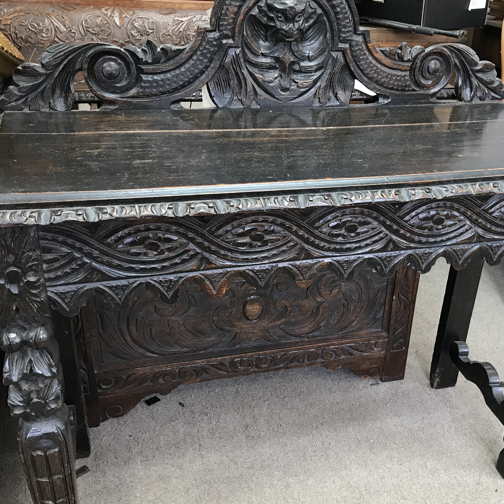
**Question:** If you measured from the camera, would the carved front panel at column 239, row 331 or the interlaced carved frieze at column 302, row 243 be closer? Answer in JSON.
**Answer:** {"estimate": "interlaced carved frieze"}

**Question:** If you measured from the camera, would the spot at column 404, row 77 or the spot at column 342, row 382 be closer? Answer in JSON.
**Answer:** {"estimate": "spot at column 404, row 77"}

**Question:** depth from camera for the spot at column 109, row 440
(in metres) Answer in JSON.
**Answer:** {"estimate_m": 2.06}

